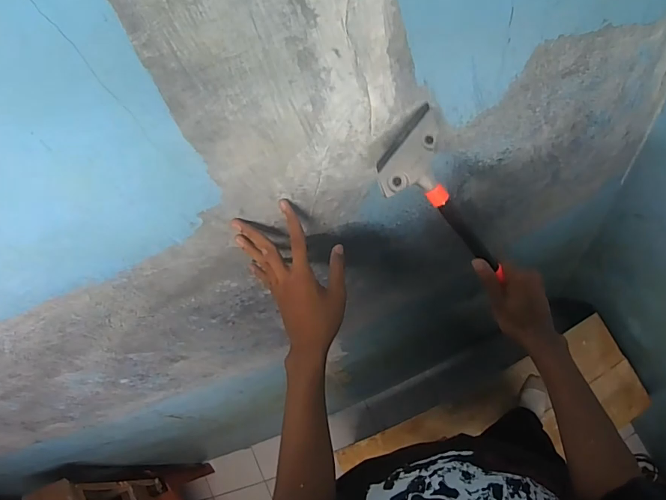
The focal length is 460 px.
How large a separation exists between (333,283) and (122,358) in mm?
449

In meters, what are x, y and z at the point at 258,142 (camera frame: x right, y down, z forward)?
(-0.076, -0.106, 0.448)

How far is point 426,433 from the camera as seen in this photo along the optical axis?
1424 millimetres

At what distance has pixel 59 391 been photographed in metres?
0.784

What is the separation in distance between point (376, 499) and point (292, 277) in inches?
11.06

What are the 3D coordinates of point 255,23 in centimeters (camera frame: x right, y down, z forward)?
(-6.4, -17.7, 33.1)

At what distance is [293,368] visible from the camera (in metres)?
0.528

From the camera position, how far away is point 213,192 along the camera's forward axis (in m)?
0.485

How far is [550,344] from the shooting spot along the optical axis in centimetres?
51.4

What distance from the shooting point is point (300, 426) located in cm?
50.0

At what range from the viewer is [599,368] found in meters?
1.407

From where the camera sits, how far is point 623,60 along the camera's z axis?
56.9 cm

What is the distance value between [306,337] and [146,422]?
0.867 m

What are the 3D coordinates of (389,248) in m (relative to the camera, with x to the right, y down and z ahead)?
(0.096, -0.003, 0.782)

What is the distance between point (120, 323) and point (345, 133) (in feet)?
1.462

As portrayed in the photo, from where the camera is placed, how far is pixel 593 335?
4.858ft
